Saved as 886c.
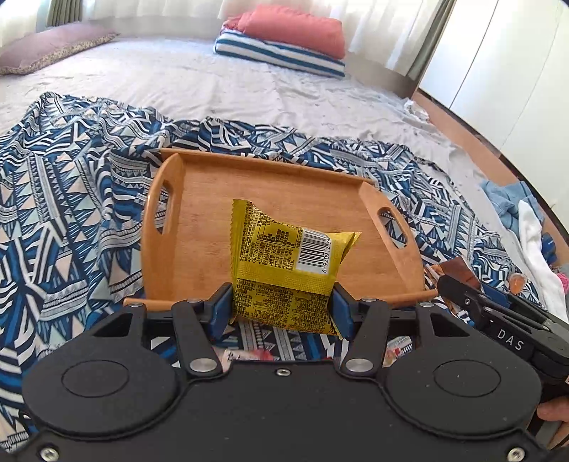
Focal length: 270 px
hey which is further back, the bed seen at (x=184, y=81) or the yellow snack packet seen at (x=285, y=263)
The bed is more distant.

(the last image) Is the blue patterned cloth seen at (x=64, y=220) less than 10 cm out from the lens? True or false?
false

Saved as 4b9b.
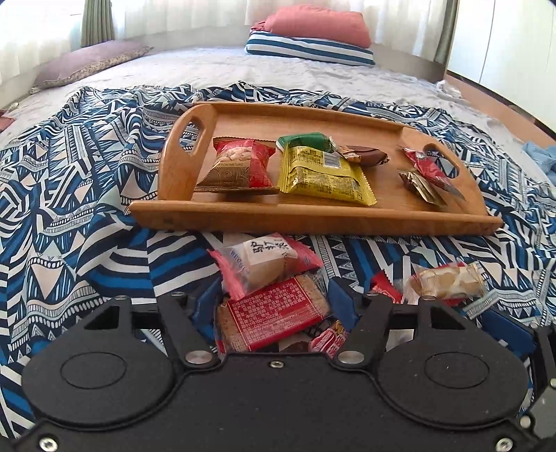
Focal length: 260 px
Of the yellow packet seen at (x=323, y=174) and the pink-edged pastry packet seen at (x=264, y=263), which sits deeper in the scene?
The yellow packet is further away.

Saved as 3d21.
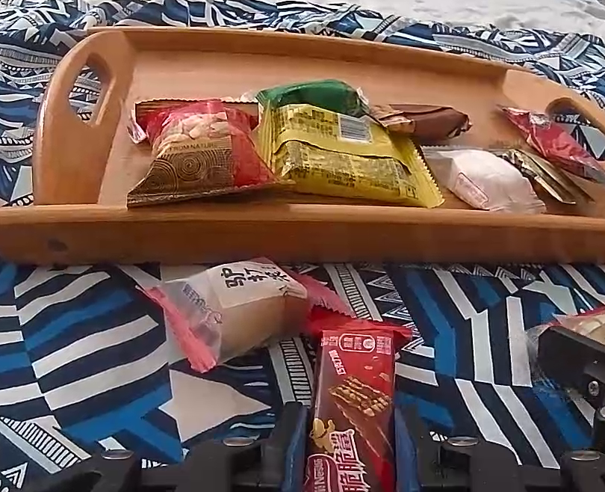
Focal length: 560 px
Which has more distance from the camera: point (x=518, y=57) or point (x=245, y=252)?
Farther: point (x=518, y=57)

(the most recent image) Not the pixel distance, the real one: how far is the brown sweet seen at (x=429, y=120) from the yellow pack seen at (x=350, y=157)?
About 6.2 cm, straight-line.

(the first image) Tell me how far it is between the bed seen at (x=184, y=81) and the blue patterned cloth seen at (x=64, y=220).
About 57.4 cm apart.

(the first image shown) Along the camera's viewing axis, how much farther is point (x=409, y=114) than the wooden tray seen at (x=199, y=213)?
78.9 cm farther.

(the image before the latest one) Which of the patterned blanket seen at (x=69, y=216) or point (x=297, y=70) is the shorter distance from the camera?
The patterned blanket seen at (x=69, y=216) sits closer.

